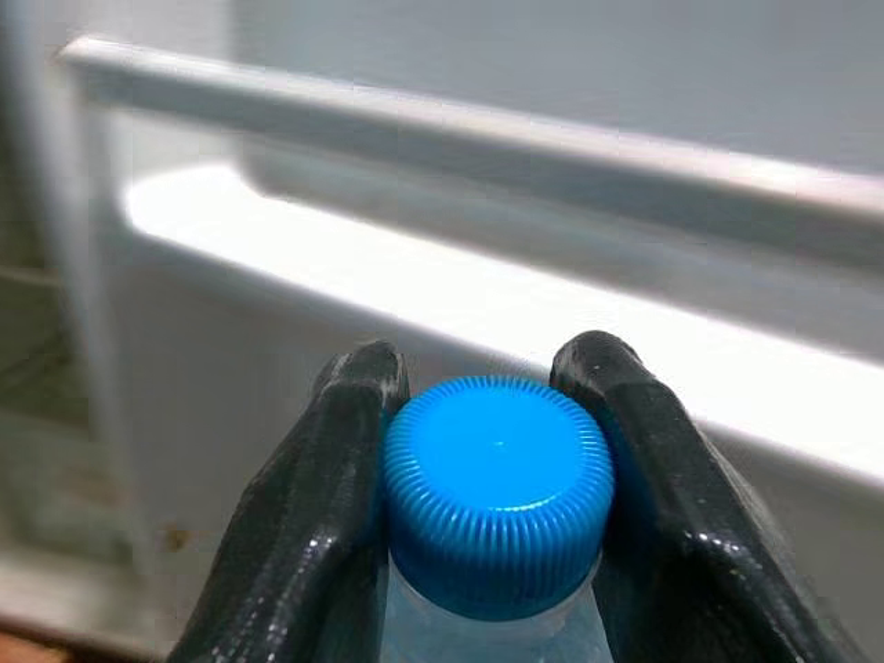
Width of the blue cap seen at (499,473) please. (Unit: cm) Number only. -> 2.6
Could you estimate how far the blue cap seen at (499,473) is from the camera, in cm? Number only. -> 6.5
